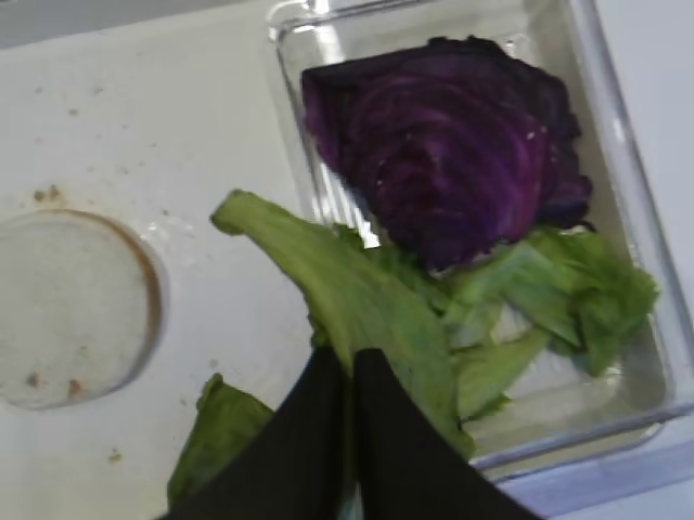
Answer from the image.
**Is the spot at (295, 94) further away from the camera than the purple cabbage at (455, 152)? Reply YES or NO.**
YES.

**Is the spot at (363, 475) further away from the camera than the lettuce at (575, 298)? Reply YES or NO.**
NO.

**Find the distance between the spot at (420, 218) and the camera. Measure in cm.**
22.3

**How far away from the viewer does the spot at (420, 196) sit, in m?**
0.222

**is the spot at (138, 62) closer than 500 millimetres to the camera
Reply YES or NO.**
YES.

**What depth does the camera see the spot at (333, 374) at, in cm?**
10.2

